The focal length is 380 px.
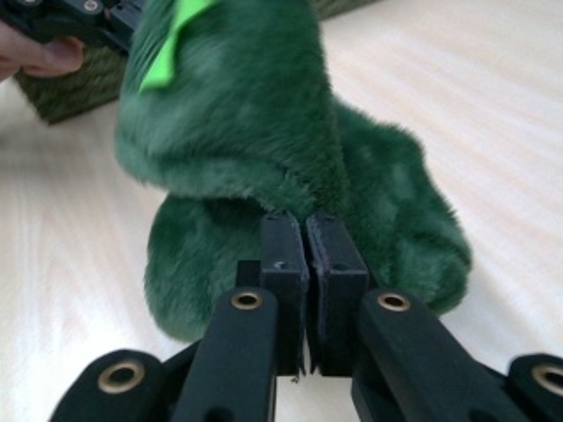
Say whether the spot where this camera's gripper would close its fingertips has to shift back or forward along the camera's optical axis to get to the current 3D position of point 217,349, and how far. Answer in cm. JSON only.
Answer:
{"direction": "back", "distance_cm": 5.6}

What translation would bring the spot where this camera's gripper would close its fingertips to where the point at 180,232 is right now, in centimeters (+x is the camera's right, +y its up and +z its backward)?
(-3.7, 0.1, -1.8)

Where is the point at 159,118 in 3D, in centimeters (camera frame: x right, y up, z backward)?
(-3.9, 2.9, -11.9)

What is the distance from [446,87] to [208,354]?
28.7 cm

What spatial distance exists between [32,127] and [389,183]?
0.305m

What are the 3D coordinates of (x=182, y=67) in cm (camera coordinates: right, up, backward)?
(-3.1, 4.4, -11.6)

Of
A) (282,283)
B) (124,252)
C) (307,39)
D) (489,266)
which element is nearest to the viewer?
(282,283)

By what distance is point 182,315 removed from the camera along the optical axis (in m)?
0.128

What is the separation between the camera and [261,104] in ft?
0.384

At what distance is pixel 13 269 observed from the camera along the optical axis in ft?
0.703

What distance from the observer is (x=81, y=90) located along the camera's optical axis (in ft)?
0.978

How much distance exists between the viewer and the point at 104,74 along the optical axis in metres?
0.298

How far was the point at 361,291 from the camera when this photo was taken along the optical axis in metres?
0.075

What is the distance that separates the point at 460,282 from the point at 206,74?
0.351ft

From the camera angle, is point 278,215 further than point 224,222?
No

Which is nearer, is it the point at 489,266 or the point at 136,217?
the point at 489,266

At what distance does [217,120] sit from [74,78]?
236mm

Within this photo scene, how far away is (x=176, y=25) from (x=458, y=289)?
0.126 m

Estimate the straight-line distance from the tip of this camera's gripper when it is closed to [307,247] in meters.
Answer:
0.016

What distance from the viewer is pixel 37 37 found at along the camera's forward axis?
164mm

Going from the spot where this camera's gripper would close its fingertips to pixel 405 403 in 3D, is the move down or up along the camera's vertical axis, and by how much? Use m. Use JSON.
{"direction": "down", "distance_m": 0.018}

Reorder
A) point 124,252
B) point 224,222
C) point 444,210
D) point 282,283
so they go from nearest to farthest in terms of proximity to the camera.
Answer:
point 282,283 → point 224,222 → point 444,210 → point 124,252

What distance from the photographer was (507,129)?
251mm

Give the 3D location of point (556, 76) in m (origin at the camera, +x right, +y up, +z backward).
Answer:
(0.195, 0.096, -0.282)

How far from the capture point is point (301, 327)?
0.076 m

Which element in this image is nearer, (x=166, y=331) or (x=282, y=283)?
(x=282, y=283)

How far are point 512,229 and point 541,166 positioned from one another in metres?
0.053
